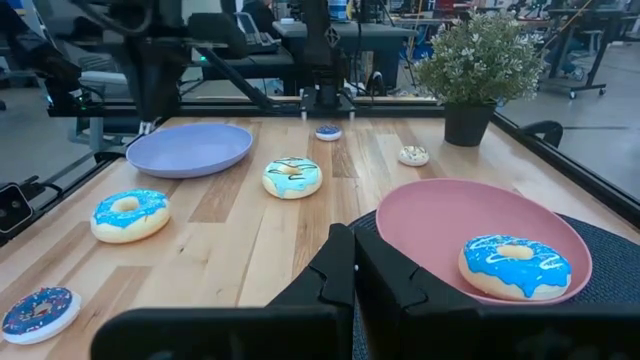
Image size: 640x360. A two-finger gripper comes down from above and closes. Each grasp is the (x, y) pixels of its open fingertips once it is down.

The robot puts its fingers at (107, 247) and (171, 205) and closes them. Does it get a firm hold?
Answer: Yes

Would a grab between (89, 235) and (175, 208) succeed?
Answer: Yes

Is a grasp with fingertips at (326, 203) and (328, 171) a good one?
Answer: No

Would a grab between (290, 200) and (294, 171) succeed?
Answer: Yes

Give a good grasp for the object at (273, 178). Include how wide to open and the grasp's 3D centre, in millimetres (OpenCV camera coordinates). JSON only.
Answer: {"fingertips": [[261, 181], [325, 183]], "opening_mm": 89, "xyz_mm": [-40, 1, 450]}

